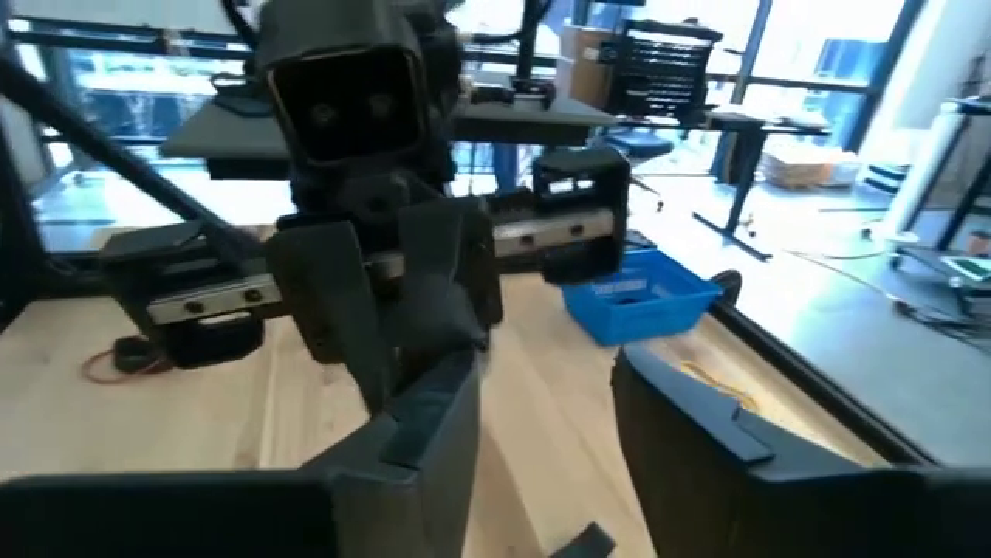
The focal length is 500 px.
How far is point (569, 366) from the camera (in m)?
0.50
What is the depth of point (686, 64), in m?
2.25
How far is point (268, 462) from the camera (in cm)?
35.9
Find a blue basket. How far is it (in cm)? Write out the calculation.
Pixel: (666, 303)
Endpoints: (566, 308), (711, 282)
Apparent size = sqrt((711 - 566)^2 + (308 - 282)^2) = 147 px
Physical size: about 16.3 cm
Distance = focal length * physical size / apparent size = 500 * 16.3 / 147 = 55.4 cm
